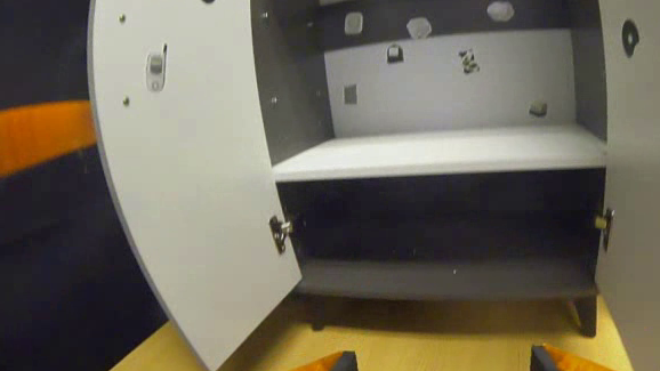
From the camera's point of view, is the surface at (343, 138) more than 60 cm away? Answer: Yep
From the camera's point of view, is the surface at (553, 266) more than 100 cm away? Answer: Nope
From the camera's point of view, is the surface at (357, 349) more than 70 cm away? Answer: Nope
